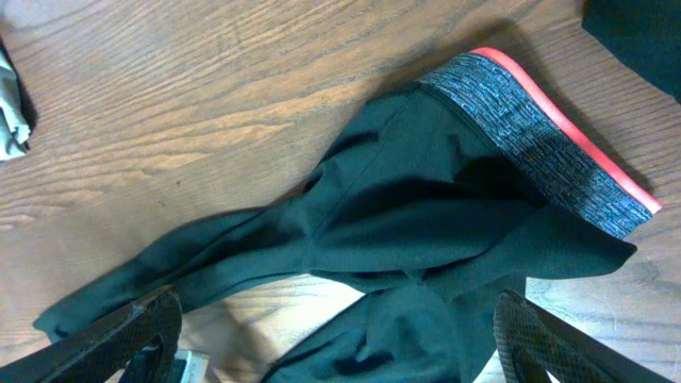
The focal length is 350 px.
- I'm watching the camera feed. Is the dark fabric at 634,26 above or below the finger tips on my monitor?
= Above
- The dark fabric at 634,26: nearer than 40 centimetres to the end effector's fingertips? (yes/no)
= Yes
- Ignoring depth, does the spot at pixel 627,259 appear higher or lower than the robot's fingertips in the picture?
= Higher
